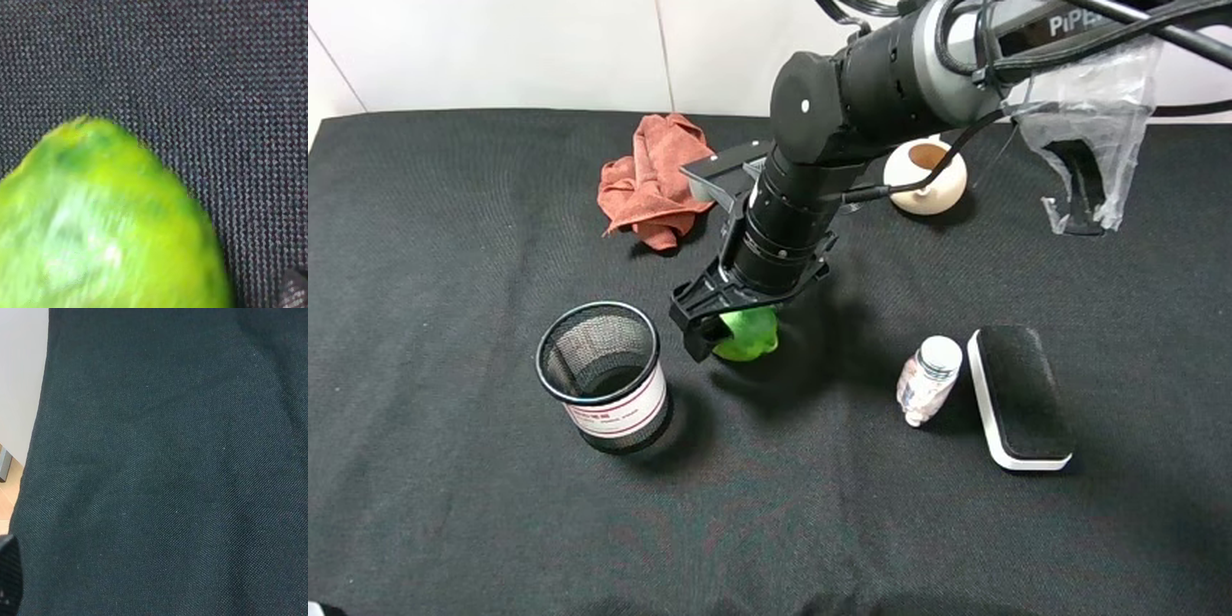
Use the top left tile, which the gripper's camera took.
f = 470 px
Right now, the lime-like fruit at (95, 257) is 34 mm from the gripper tips.
